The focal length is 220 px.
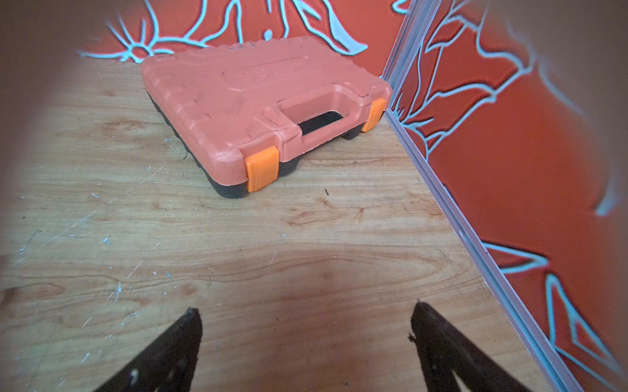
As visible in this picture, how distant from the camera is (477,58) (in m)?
0.297

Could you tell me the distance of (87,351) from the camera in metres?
0.133

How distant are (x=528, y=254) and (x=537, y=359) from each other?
107 millimetres

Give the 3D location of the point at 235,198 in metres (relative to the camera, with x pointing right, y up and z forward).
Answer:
(-0.069, -0.006, 0.214)

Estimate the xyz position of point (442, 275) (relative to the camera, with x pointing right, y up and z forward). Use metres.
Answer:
(0.126, -0.074, 0.204)

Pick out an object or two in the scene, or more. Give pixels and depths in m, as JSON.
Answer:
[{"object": "closed orange case", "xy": [259, 102], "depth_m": 0.229}]

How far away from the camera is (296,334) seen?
15.7 centimetres

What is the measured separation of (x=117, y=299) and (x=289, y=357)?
0.124 m

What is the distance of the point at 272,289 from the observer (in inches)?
6.80

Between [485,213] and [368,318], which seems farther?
[485,213]

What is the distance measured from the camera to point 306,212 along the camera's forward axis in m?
0.224

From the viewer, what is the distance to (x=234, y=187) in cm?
19.8

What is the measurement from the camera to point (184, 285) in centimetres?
16.5

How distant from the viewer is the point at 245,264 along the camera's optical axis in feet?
0.596

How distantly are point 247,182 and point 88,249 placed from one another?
0.419ft

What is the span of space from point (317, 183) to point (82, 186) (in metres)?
0.223

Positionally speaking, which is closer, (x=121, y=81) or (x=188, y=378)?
(x=188, y=378)

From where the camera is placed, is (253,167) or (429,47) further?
(429,47)
